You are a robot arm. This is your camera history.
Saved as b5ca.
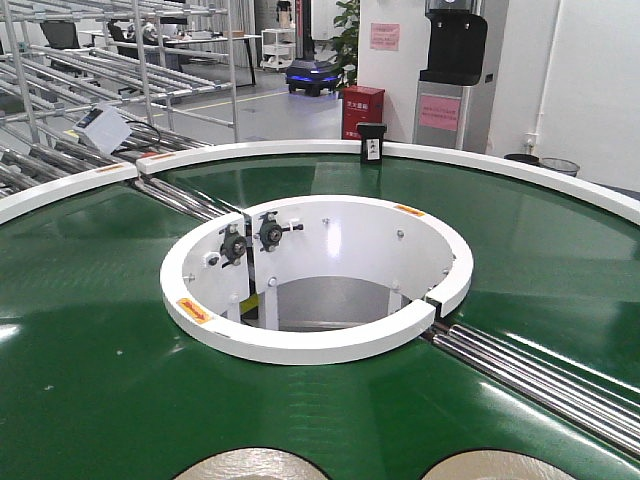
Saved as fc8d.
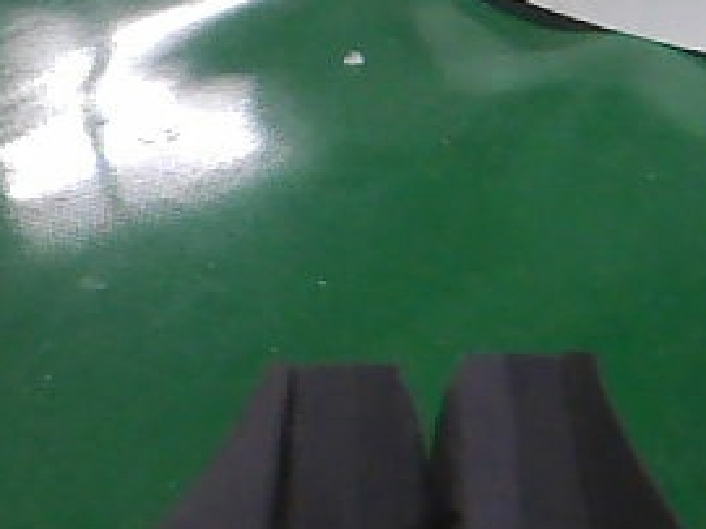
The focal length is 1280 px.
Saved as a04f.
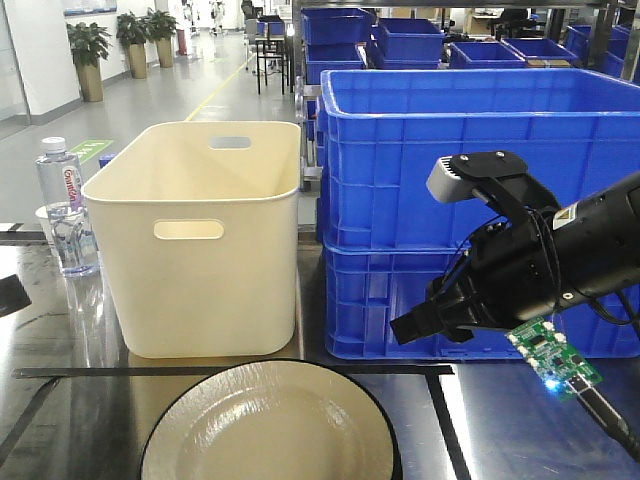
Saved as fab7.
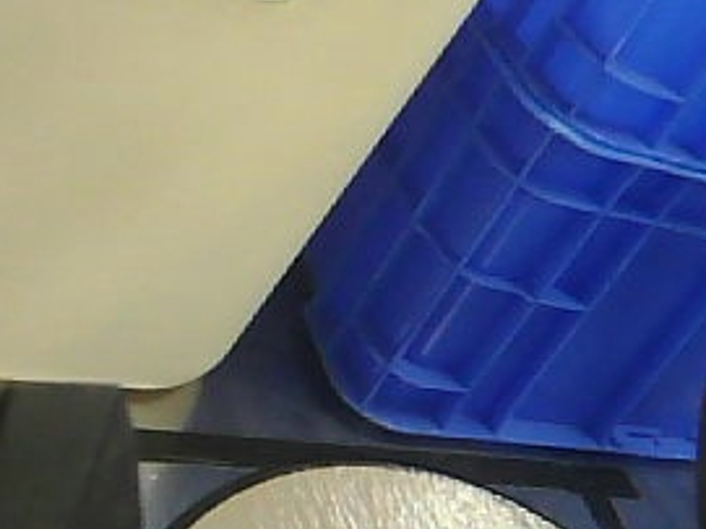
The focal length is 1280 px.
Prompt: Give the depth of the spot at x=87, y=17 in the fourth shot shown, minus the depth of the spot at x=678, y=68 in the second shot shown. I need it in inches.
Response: -7.7 inches

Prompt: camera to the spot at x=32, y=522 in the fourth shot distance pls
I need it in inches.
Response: 3.8 inches

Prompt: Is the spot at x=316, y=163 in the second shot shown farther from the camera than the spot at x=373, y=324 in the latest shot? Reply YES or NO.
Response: NO

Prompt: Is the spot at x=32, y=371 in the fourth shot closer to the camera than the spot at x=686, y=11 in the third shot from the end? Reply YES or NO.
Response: YES

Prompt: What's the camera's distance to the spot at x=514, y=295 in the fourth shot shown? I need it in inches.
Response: 21.0 inches

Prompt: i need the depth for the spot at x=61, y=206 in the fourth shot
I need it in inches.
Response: 15.3 inches

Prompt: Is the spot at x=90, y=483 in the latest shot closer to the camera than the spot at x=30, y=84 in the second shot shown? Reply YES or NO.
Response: YES

